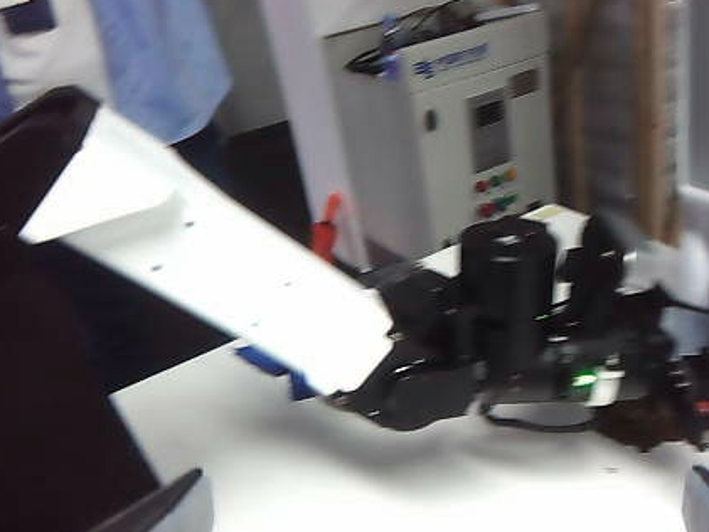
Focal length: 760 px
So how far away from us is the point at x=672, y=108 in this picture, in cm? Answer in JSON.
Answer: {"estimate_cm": 220.4}
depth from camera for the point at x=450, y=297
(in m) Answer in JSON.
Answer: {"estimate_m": 0.486}
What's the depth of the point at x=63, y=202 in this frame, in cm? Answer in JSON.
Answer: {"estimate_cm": 38.7}
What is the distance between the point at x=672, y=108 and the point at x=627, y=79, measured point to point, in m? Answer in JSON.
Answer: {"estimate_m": 0.174}
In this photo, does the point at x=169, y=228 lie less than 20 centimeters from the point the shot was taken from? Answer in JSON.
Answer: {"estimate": false}
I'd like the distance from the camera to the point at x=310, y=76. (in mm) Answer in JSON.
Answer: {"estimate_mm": 2262}
